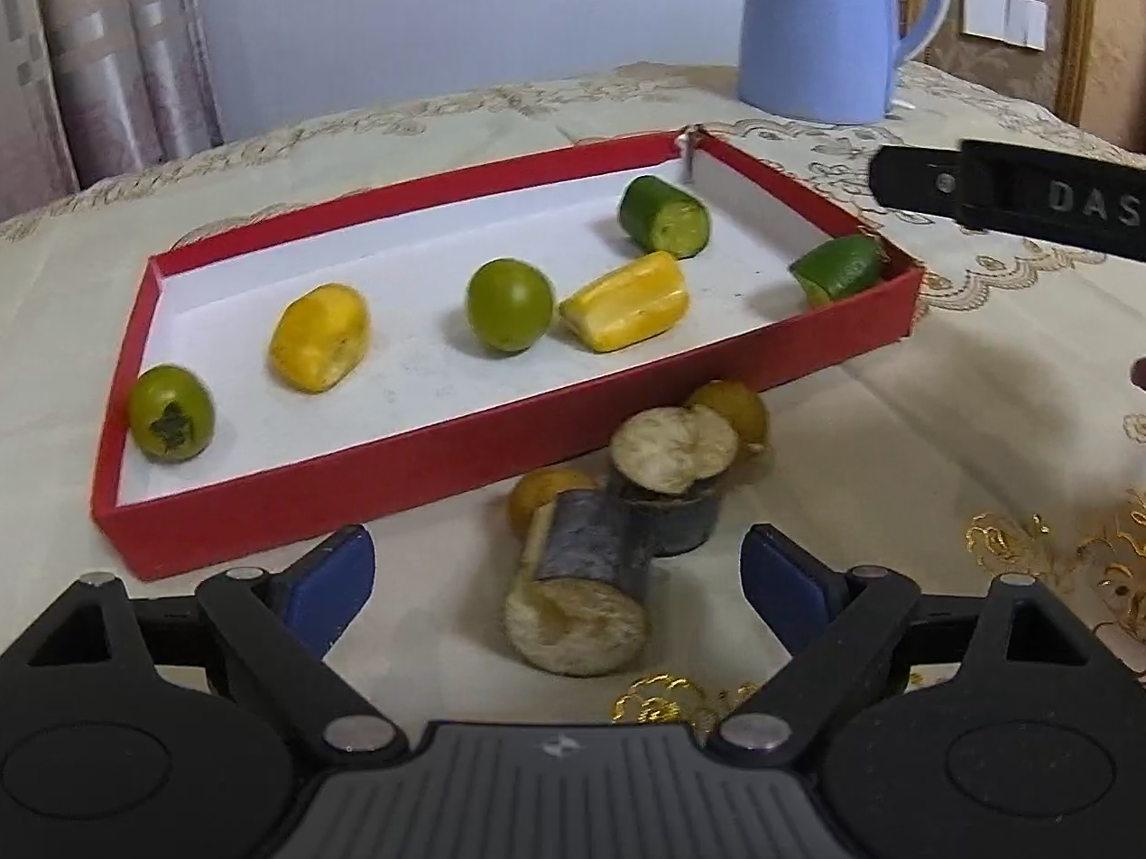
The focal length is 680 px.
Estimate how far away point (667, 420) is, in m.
0.19
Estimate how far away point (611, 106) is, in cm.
57.3
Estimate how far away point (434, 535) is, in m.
0.20
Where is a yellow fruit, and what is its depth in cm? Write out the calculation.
Position in the image: (321, 332)
Edges: (280, 377), (361, 296)
Apparent size = sqrt((361 - 280)**2 + (377 - 296)**2) = 115 px
True size ~ 4.5 cm
Distance from the camera = focal length * true size / apparent size = 680 * 4.5 / 115 = 26.6 cm
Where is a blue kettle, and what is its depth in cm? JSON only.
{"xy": [823, 47], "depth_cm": 51.6}
